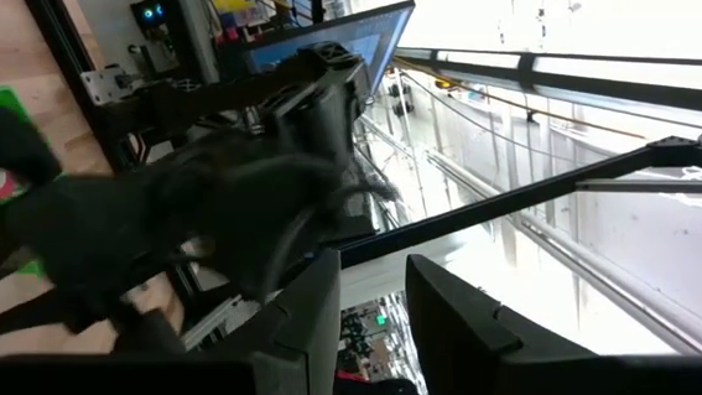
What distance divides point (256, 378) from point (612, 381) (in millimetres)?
33

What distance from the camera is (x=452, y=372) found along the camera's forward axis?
74 mm

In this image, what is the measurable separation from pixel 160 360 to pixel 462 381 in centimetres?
5.4

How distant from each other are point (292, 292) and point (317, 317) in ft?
0.038

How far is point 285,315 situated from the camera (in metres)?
0.071

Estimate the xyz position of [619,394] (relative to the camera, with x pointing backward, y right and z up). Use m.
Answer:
(-0.037, 0.024, -0.018)

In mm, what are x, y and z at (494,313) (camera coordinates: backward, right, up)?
(-72, 25, -21)

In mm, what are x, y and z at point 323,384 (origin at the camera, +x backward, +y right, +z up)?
(-77, -5, -36)

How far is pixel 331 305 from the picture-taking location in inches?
3.19

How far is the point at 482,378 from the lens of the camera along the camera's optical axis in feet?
0.205

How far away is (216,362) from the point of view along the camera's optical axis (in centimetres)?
3.5

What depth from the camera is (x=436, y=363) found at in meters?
0.082

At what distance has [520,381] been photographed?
5.2cm

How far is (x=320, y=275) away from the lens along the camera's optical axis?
8.9 centimetres

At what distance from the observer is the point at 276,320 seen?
0.068 meters
